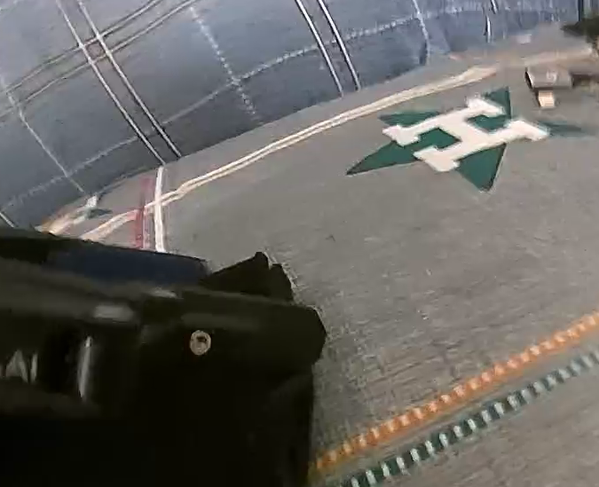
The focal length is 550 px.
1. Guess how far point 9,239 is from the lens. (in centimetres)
15.5
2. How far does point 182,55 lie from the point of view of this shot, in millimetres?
397
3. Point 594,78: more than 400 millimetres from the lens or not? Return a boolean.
false
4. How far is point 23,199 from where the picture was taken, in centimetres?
42.1
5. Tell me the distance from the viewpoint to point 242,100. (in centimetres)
41.9
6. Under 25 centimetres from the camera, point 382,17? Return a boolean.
false
